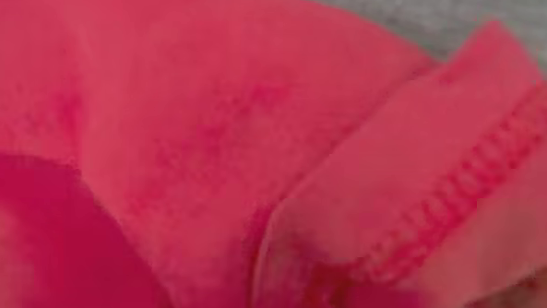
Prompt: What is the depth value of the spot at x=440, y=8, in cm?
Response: 7.7 cm

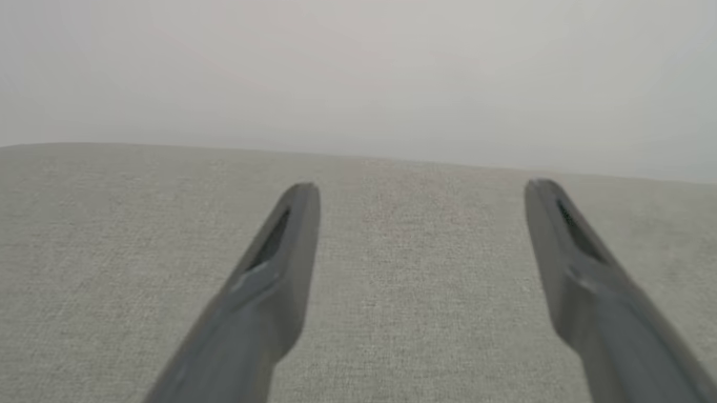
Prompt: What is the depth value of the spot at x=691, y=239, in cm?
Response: 35.7 cm

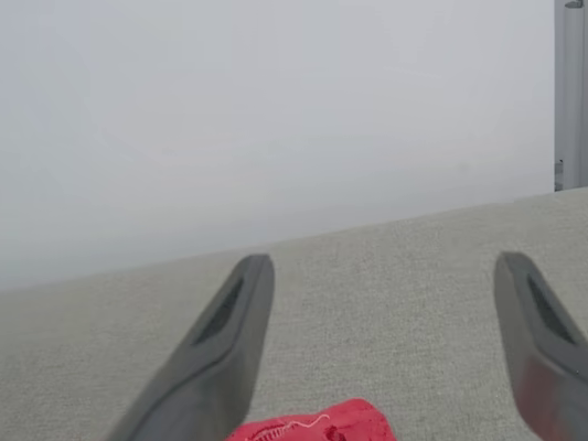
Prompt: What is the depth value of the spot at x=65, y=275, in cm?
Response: 68.4 cm

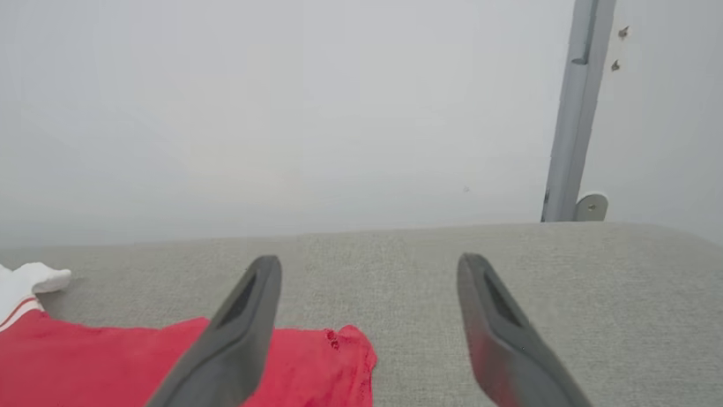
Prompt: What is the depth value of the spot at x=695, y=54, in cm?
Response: 51.8 cm

